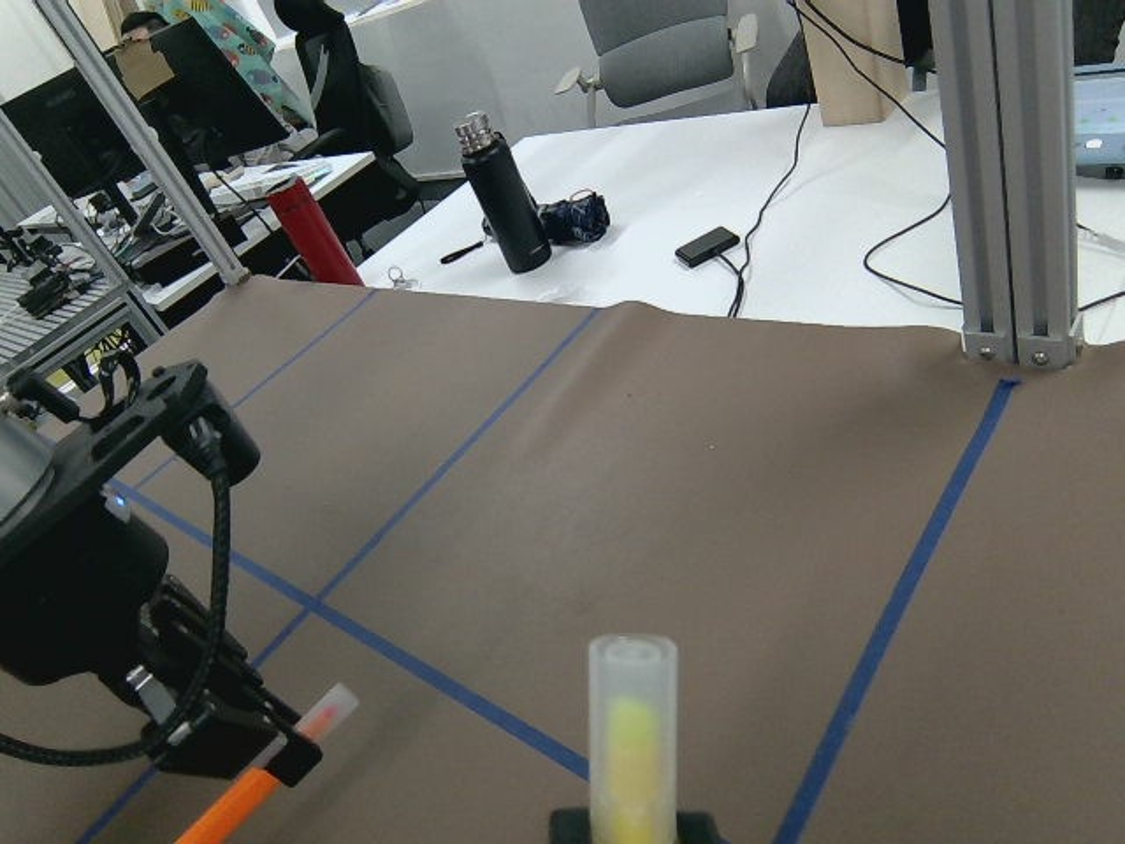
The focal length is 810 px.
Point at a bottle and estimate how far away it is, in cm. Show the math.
Pixel: (486, 153)
Endpoints: (467, 117), (536, 265)
Apparent span = sqrt((536 - 467)^2 + (265 - 117)^2) = 163 px
Real span: about 22.8 cm
Depth = focal length * real span / apparent span = 810 * 22.8 / 163 = 113.3 cm
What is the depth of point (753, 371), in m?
0.654
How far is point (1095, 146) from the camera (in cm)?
84.7
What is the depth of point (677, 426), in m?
0.638
